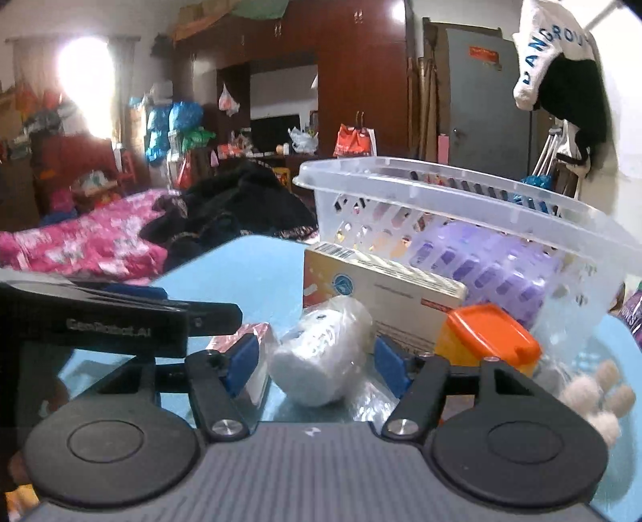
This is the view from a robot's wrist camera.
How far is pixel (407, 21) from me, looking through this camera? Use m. Looks like 1.706m.
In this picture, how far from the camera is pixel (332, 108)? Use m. Looks like 2.181m.
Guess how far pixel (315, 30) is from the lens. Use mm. It's roughly 1927mm from the lens.
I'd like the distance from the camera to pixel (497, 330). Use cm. Somewhere near 12.1cm.
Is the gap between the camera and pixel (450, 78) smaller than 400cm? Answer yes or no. Yes
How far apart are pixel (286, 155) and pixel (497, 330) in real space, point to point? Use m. I'd say 2.655m.
